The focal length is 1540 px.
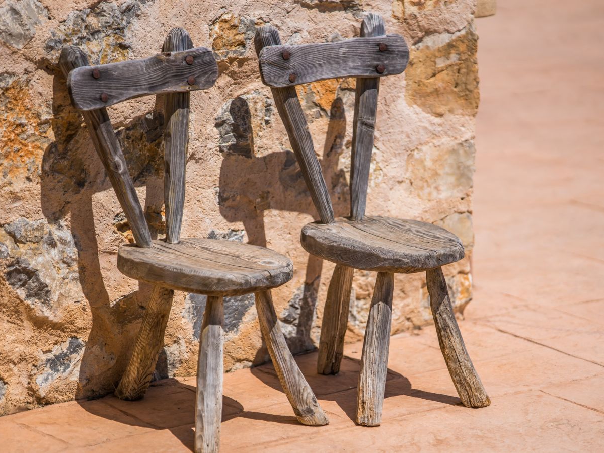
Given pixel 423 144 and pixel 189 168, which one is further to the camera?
pixel 423 144

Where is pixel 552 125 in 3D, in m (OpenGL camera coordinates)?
(2.43, 0.98, -14.98)

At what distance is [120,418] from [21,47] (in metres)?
1.19

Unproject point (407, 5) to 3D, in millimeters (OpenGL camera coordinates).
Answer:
(402, 842, -5888)

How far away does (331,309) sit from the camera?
18.3ft

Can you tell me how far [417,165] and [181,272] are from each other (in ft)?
7.56

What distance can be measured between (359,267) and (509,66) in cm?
1423

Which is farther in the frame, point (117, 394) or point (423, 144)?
point (423, 144)

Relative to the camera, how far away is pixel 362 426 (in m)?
4.73

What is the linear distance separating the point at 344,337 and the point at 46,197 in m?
1.44

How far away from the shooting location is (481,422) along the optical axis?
15.7 ft

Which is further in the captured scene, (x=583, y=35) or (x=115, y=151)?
(x=583, y=35)

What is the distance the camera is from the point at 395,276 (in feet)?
20.9

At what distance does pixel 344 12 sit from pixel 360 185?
689mm

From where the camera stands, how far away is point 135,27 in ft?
15.7

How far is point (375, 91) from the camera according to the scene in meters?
5.43

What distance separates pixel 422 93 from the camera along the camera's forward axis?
6.13 metres

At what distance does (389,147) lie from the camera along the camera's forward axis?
6055mm

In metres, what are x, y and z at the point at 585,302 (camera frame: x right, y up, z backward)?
(1.30, -0.35, -7.07)

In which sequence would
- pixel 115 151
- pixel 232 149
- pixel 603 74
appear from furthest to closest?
pixel 603 74
pixel 232 149
pixel 115 151

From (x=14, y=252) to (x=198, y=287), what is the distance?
0.78 metres

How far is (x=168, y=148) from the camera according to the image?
4.77 metres

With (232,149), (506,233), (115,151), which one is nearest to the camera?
(115,151)
